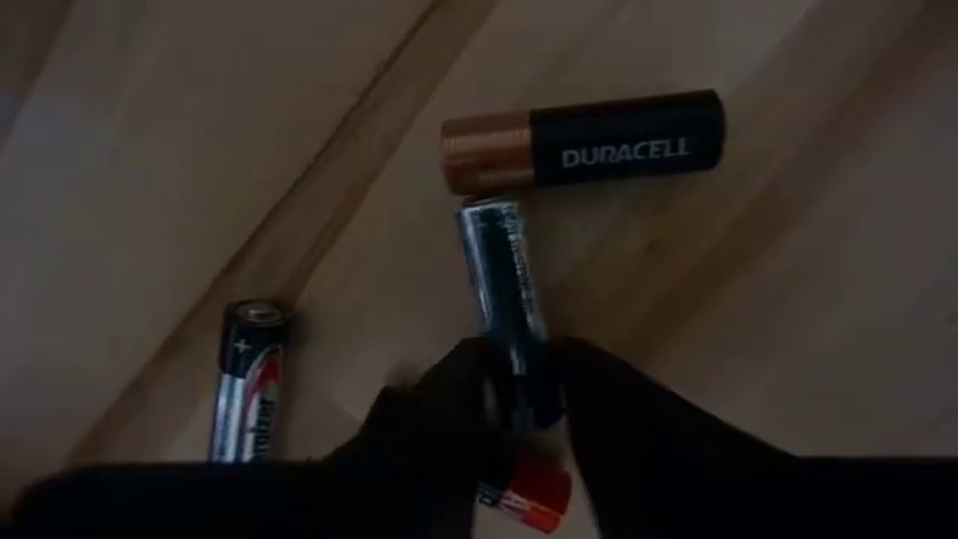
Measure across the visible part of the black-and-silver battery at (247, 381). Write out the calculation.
True size ≈ 1.2 cm
Opposite edges: (219, 378), (278, 385)
Size in the image = √((278 - 219)² + (385 - 378)²) = 59 px
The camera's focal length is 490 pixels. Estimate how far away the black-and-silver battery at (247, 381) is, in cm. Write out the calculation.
Distance from the camera = focal length × true size / size in the image = 490 × 1.2 / 59 = 10.0 cm
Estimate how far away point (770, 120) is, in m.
0.087
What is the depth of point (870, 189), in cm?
8.9
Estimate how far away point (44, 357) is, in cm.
11.9
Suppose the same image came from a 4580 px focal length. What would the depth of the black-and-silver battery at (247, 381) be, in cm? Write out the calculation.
Distance from the camera = focal length × true size / size in the image = 4580 × 1.2 / 59 = 93.2 cm
